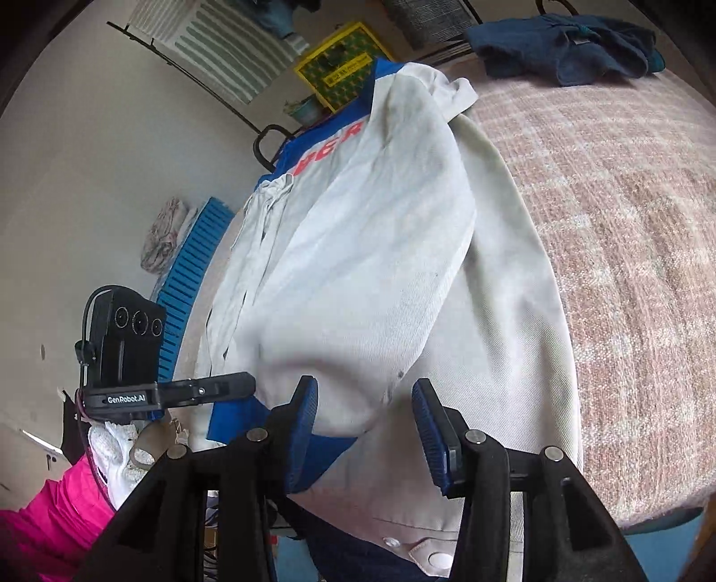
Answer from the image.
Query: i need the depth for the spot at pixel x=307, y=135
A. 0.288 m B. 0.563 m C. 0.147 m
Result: B.
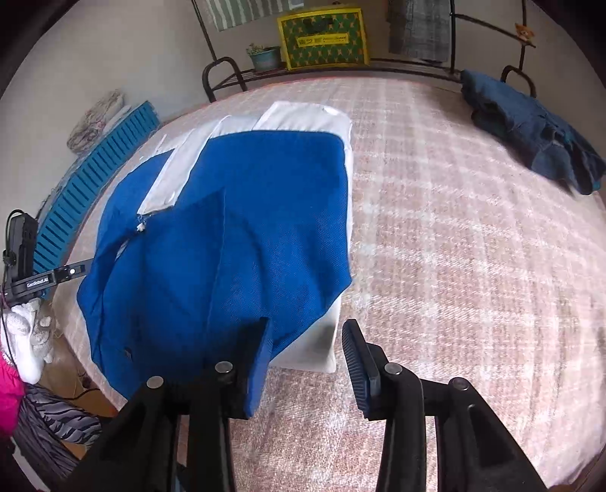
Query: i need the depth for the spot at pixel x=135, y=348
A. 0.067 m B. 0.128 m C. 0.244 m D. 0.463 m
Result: B.
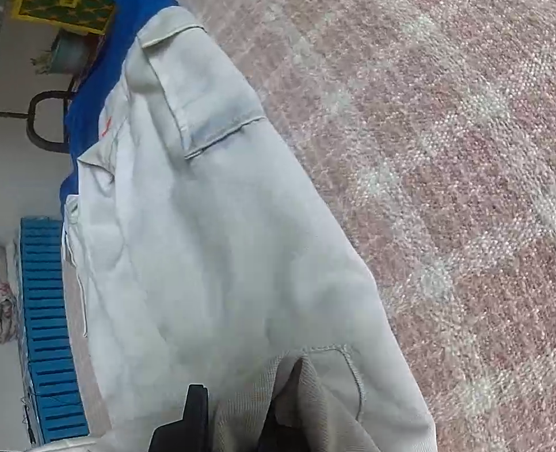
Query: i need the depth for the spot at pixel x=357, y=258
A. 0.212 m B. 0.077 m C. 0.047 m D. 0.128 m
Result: D.
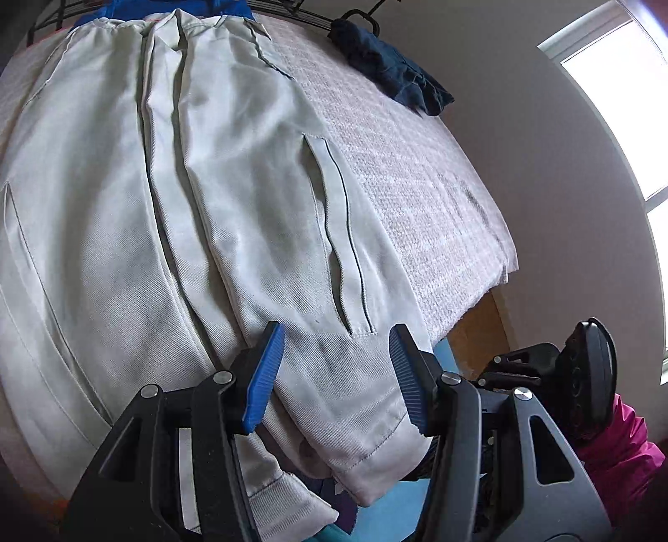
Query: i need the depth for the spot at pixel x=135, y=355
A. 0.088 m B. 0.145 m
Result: A.
